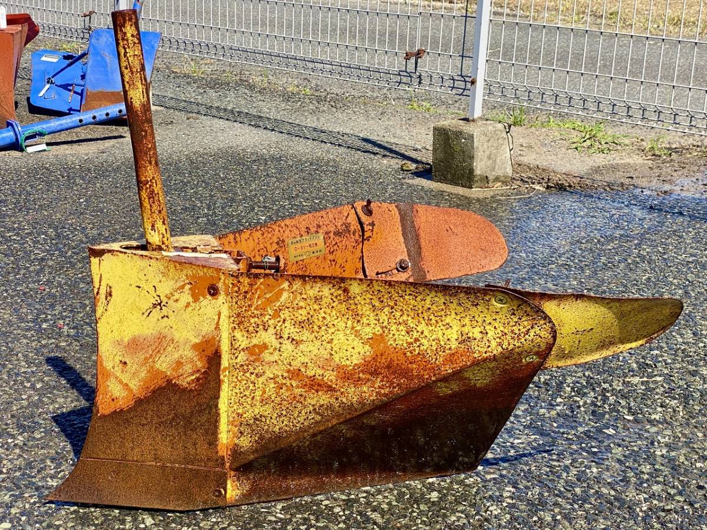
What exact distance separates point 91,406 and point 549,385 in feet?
6.29

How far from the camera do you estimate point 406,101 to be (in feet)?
33.0

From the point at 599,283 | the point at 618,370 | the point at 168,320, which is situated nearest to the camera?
the point at 168,320

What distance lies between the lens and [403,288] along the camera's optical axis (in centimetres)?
263

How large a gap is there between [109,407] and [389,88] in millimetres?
8558

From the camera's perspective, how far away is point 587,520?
2.82 metres

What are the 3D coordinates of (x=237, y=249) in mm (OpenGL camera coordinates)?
(-441, 59, -3316)

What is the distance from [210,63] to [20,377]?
902 centimetres

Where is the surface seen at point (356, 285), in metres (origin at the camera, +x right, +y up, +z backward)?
(0.01, -0.06, -2.63)

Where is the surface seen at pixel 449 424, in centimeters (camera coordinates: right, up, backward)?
(31, -52, -283)

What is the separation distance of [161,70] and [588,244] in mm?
7713

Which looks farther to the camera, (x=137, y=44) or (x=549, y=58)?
(x=549, y=58)

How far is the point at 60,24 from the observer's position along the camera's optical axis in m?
11.9

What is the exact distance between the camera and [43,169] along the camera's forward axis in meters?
7.11

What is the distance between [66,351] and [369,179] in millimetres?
3541

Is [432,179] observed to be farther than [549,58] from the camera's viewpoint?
No

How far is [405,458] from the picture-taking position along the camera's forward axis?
115 inches

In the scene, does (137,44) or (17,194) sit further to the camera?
(17,194)

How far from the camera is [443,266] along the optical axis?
3.69 meters

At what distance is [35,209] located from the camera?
19.7ft

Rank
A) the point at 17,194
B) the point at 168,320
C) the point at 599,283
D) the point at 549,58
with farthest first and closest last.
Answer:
1. the point at 549,58
2. the point at 17,194
3. the point at 599,283
4. the point at 168,320

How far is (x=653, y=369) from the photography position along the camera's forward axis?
12.7 feet

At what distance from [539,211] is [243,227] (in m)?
2.18
